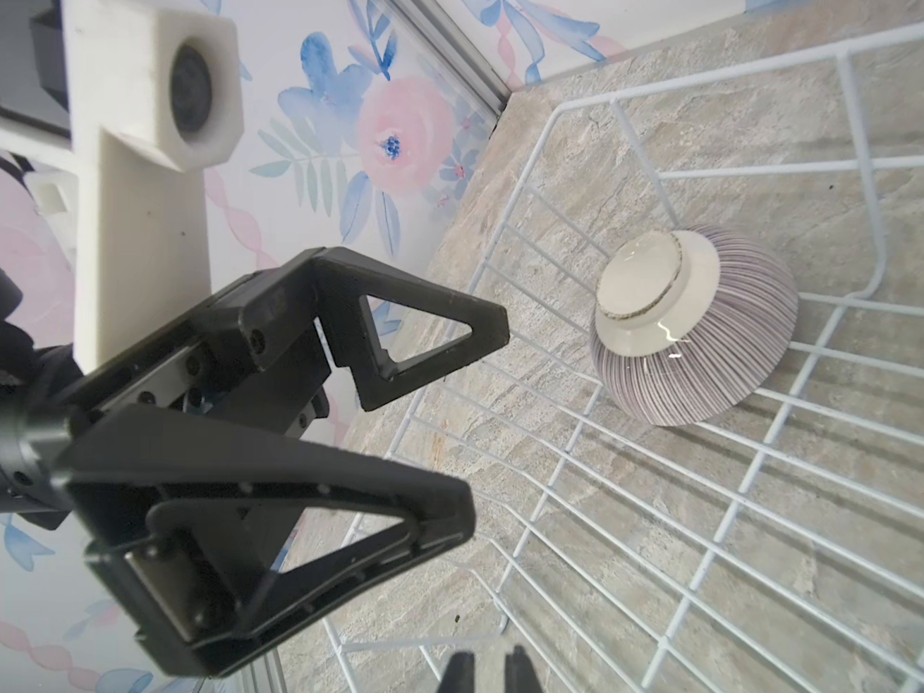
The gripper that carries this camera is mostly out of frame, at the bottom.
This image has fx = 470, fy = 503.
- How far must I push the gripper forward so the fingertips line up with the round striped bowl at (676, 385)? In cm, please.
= 15.3
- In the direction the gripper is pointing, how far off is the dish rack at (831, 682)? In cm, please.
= 6.7
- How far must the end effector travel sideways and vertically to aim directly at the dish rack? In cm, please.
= 14.8 to the right, then 10.0 down
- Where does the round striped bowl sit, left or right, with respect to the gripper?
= right
